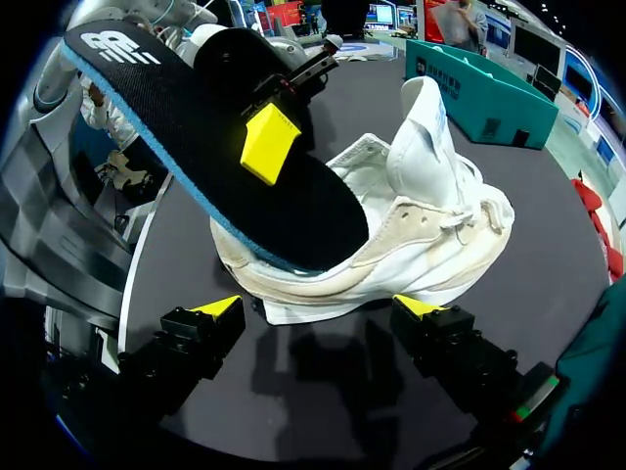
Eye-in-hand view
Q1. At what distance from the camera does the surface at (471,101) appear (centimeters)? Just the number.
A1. 24.5

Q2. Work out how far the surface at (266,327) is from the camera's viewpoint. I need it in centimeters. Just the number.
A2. 18.4

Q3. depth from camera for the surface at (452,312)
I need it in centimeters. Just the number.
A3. 7.5

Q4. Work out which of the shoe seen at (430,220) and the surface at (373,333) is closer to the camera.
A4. shoe seen at (430,220)

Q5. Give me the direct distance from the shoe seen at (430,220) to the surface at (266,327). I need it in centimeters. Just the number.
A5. 17.3

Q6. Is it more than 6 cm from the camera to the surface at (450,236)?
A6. Yes.

